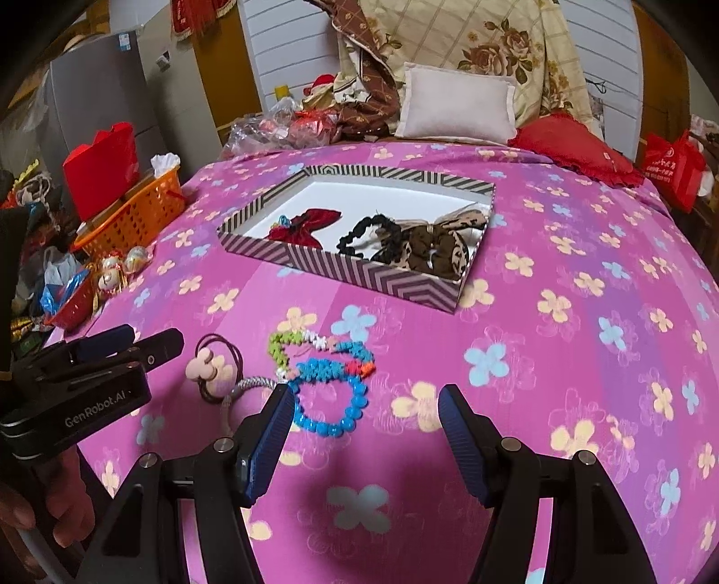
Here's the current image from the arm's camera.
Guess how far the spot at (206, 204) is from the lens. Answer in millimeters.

~541 millimetres

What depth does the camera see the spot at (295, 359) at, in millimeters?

~223 millimetres

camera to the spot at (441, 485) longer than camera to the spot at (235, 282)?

no

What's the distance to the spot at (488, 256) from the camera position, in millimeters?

~276 millimetres

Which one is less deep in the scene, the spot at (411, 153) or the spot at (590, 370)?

the spot at (590, 370)

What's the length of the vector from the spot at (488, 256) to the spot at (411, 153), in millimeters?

~388 millimetres

